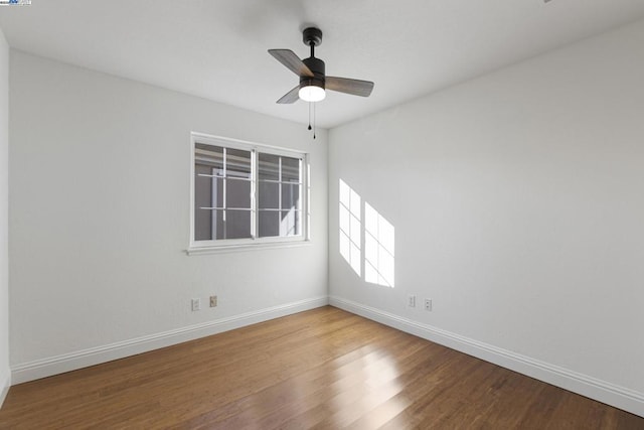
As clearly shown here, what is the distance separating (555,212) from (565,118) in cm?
70

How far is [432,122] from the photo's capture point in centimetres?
305

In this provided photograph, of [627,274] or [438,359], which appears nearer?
[627,274]

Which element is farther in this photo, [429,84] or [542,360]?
[429,84]

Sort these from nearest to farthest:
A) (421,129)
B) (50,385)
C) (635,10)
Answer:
(635,10), (50,385), (421,129)

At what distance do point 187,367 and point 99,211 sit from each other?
60.1 inches

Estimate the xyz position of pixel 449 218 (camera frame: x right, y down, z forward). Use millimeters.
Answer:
(1230, 29, 2906)

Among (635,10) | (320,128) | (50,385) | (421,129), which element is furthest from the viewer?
(320,128)

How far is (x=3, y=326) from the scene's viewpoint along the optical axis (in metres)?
2.11

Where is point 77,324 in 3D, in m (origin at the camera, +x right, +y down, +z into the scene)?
(-2.02, 0.91, 2.49)

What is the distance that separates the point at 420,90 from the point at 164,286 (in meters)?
3.15

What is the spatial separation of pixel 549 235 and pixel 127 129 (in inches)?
143

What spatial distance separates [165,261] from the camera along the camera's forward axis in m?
2.93

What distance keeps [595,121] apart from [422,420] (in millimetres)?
2321

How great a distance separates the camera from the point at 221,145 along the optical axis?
3.39 m

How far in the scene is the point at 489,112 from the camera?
8.59ft

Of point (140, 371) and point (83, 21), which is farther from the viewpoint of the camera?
point (140, 371)

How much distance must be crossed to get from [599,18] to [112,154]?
12.3 feet

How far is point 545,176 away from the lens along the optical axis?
2.31 metres

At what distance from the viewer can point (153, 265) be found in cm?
286

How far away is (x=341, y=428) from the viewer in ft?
5.94

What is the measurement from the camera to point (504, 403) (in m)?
2.05

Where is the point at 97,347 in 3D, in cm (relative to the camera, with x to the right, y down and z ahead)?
(-192, 113, 257)
